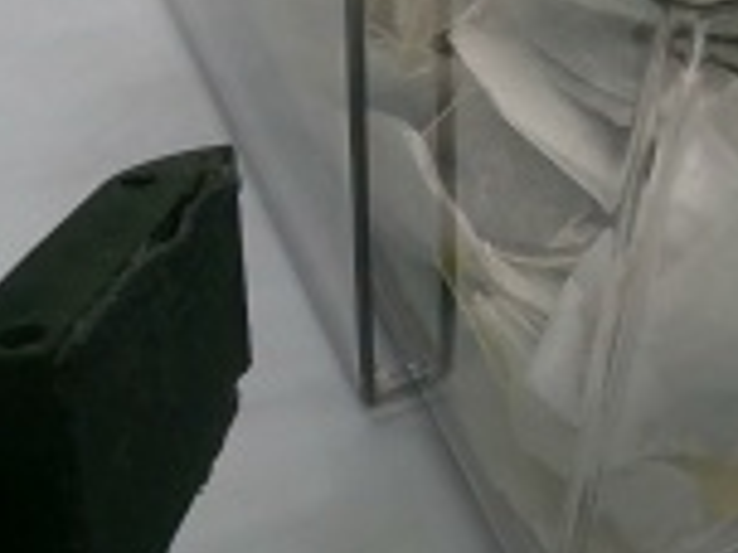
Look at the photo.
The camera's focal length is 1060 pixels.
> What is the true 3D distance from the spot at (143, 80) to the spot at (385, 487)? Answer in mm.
109 mm
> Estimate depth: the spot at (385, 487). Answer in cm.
16.3 cm
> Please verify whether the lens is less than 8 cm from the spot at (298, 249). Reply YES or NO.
NO
